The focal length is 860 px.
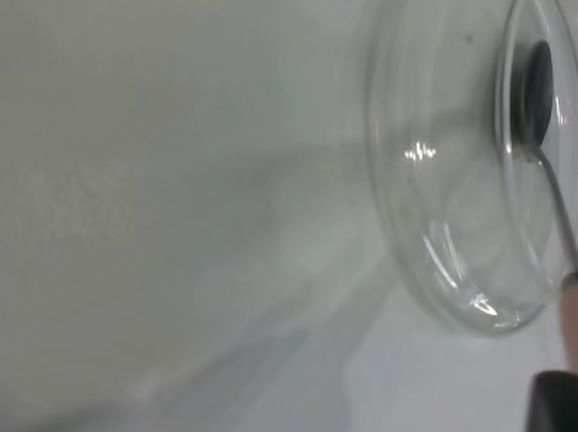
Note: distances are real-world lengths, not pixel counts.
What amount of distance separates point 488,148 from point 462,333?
0.148 ft

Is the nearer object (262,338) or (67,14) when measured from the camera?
(67,14)

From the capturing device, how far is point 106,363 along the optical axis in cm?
12.2

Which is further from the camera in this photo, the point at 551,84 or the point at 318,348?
the point at 551,84

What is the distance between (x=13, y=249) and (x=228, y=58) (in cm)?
4.9

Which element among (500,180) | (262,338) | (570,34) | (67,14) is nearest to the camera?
(67,14)

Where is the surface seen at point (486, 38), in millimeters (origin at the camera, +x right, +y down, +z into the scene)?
(47, -42, 206)

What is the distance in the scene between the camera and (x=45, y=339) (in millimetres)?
115

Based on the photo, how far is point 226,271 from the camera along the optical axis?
0.140 meters

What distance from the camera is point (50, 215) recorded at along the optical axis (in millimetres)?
116

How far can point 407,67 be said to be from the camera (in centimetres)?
18.0

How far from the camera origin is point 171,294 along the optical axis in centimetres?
13.1

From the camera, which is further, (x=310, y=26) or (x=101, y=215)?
(x=310, y=26)

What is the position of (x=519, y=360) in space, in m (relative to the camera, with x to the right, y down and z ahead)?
(0.059, 0.037, 0.220)

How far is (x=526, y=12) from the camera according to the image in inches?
8.77

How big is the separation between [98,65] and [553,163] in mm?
148

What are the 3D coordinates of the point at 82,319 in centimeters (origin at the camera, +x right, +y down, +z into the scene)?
(-2.8, 1.4, 11.9)

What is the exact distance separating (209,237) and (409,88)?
0.065 m

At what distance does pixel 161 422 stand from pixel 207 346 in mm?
14

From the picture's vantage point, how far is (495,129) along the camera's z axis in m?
0.209

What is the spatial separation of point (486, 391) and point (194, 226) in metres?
0.104

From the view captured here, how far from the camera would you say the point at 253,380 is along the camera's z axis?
0.144 m

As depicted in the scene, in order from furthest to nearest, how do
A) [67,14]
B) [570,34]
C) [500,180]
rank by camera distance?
[570,34] > [500,180] > [67,14]
